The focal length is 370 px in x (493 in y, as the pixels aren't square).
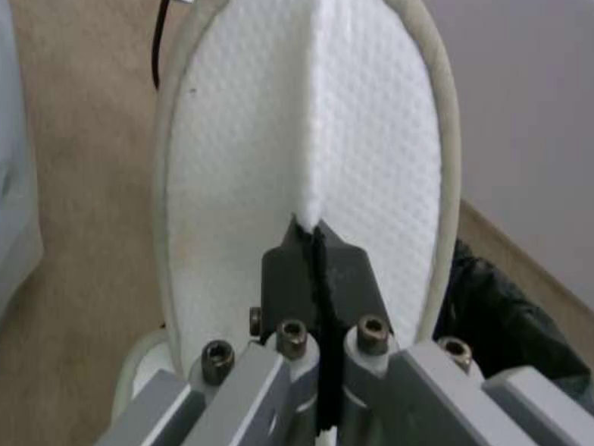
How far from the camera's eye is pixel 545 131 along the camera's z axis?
86.9cm

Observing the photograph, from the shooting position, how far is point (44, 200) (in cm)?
50.0

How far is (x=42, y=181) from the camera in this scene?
0.51m

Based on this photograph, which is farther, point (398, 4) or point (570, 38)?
point (570, 38)

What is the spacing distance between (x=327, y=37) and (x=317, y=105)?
0.054ft

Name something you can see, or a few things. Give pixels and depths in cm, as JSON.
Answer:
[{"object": "white slipper", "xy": [304, 142], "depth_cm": 12.7}]

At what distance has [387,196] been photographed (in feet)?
0.45

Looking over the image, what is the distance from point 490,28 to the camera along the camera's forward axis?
788 millimetres

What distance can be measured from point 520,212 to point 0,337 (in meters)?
1.09

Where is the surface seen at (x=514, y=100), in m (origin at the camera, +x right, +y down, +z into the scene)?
(0.475, -0.201, 0.850)

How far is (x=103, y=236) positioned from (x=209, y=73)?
0.46 meters

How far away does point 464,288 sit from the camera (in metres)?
0.24

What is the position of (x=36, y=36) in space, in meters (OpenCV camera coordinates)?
(-0.444, -0.239, 0.611)

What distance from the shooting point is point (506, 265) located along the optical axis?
1000 millimetres

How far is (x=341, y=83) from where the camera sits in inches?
4.99

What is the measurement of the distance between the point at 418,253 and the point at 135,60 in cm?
69.7

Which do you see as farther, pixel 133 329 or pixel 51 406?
pixel 133 329

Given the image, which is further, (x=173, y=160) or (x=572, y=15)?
(x=572, y=15)
